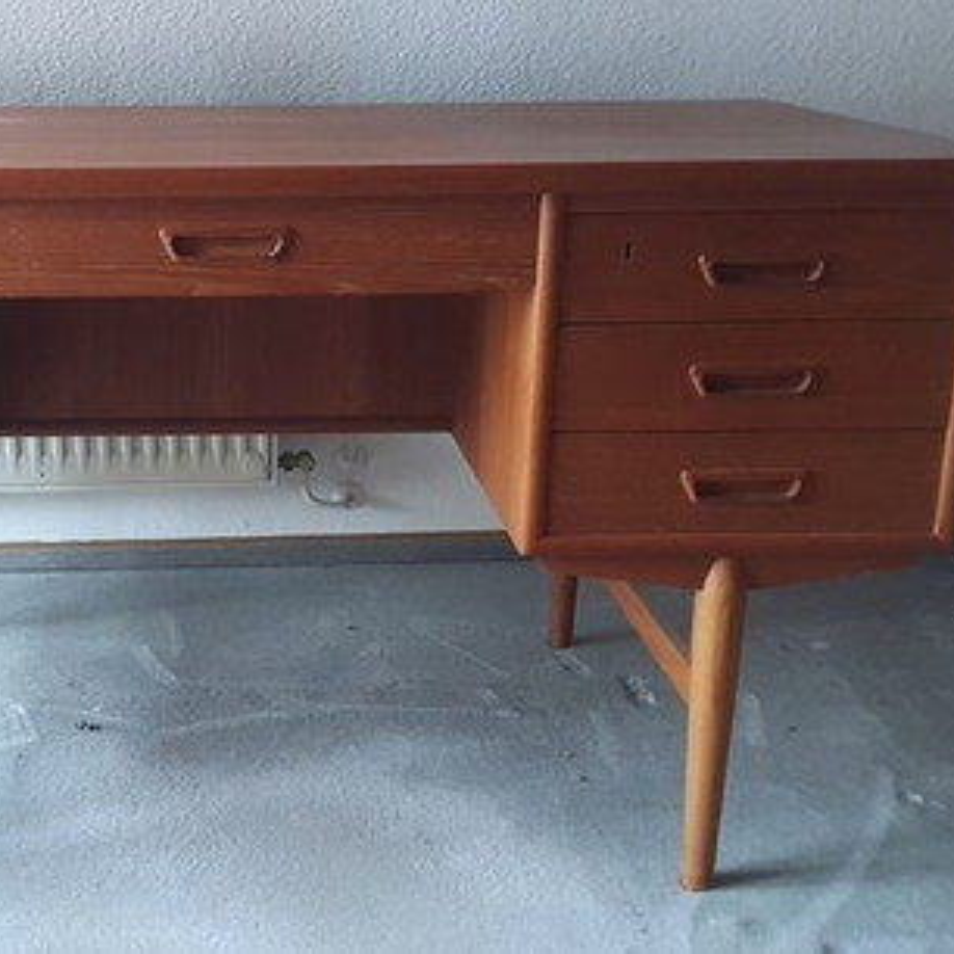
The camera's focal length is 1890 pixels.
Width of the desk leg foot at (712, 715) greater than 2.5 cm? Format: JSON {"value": true}
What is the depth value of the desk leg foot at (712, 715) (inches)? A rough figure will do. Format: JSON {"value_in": 74}
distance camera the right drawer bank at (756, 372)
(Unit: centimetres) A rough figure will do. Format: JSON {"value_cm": 176}
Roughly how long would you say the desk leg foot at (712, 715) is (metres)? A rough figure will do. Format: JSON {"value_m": 0.33}
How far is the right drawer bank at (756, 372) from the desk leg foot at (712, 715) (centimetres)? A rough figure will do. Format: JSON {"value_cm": 35}
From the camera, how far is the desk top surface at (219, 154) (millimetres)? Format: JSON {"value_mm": 1767}
